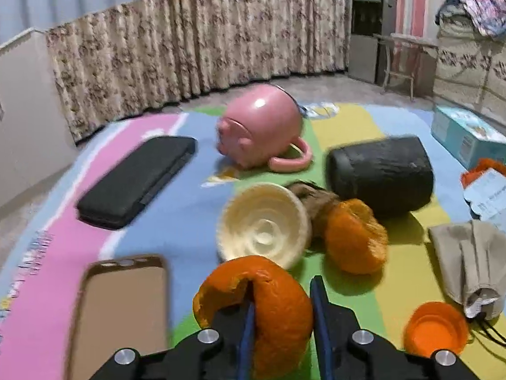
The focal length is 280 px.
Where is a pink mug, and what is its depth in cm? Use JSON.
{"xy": [258, 126], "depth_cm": 24.5}
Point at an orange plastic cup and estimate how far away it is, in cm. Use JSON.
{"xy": [436, 325], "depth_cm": 14.2}
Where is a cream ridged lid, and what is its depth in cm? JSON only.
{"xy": [266, 221], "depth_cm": 18.2}
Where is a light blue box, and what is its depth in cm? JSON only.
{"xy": [460, 130], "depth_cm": 28.5}
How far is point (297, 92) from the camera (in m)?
2.118
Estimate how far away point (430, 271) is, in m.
0.176
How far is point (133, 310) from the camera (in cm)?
15.0
